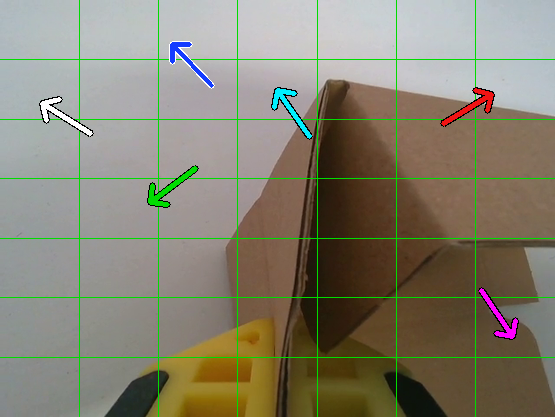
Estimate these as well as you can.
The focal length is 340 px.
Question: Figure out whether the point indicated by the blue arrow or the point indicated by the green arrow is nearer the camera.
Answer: the point indicated by the green arrow

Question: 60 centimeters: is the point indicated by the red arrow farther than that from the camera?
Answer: no

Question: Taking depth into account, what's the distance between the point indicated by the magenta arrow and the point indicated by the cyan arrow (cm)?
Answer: 19.2 centimeters

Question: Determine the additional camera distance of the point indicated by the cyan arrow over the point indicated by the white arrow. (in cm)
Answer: 4.5 centimeters

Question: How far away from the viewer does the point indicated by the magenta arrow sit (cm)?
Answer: 19.0 centimeters

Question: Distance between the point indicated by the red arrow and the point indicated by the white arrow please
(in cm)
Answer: 29.4 centimeters

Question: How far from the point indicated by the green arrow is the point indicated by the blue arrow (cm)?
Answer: 8.8 centimeters

